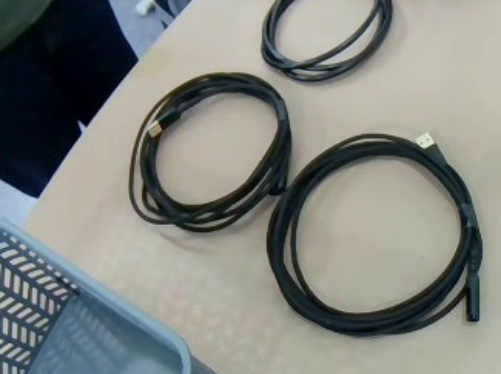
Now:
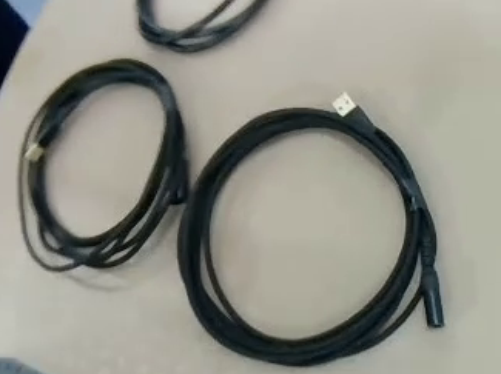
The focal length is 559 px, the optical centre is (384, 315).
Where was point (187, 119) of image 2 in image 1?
[294, 131]
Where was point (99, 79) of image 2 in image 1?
[221, 85]
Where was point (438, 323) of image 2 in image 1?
[474, 318]
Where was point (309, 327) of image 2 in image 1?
[365, 305]
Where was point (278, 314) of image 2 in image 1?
[342, 292]
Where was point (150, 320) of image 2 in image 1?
[229, 280]
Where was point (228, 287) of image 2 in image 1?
[305, 264]
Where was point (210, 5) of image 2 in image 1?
[326, 47]
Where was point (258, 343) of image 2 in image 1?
[320, 312]
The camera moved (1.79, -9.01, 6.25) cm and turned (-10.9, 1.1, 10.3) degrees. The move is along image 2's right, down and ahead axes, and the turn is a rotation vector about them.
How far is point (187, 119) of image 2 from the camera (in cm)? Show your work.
Match in image 1: (294, 131)
Lens distortion: too large to triangulate
Estimated depth ≈ 37.3 cm
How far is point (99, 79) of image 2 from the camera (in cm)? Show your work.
Match in image 1: (221, 85)
Lens distortion: too large to triangulate
Estimated depth ≈ 37.2 cm
